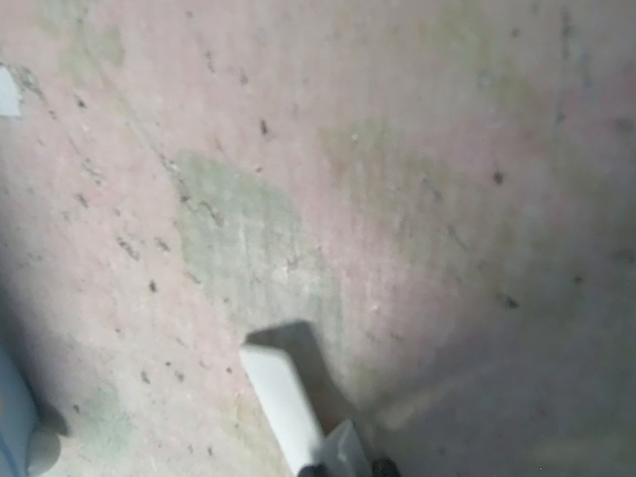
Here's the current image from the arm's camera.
the surface at column 305, row 169 depth: 7.7 cm
measured depth of the surface at column 188, row 412: 11.8 cm
closest to lens, the surface at column 42, row 442 or the surface at column 598, row 323: The surface at column 598, row 323
nearer the camera, the surface at column 506, row 326 or the surface at column 136, row 250: The surface at column 506, row 326
the surface at column 442, row 427 distance from lens: 8.7 cm
